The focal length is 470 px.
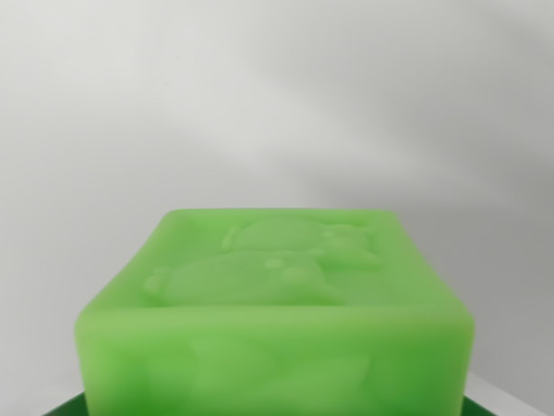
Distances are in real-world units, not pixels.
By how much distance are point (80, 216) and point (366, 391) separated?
6.43 inches

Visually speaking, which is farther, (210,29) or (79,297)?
(79,297)

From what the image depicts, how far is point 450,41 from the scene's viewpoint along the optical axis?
0.596 ft

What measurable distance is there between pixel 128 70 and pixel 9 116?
5.2cm

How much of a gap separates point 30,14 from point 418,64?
15.0 cm

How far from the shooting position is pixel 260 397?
7.2 centimetres

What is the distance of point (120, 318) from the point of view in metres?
0.069

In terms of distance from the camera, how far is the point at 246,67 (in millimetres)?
185

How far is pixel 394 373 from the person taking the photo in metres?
0.072

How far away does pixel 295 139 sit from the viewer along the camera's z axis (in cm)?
19.2

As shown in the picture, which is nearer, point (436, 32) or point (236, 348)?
point (236, 348)

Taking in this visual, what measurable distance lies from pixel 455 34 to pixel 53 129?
16.3 cm

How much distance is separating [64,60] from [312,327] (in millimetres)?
164

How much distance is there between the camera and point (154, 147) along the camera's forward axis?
194 mm

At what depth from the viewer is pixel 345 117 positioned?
0.190 metres

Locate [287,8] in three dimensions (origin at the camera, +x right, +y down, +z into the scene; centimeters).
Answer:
(0.4, -7.5, 17.9)

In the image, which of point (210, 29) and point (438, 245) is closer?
point (210, 29)

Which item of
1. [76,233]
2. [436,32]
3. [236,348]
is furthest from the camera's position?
[76,233]

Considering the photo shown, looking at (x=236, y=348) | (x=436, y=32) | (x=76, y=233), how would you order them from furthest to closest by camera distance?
(x=76, y=233)
(x=436, y=32)
(x=236, y=348)

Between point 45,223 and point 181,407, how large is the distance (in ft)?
0.512

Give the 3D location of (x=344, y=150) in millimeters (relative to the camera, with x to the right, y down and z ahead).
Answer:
(28, -24, 193)

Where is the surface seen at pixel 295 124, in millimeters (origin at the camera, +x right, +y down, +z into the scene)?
(8, -34, 191)

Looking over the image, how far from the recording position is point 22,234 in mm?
204
